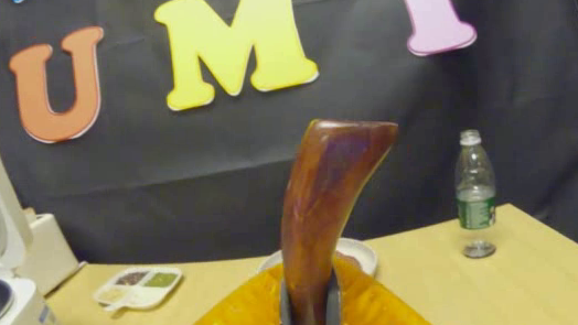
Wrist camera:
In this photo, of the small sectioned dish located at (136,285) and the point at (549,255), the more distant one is the small sectioned dish located at (136,285).
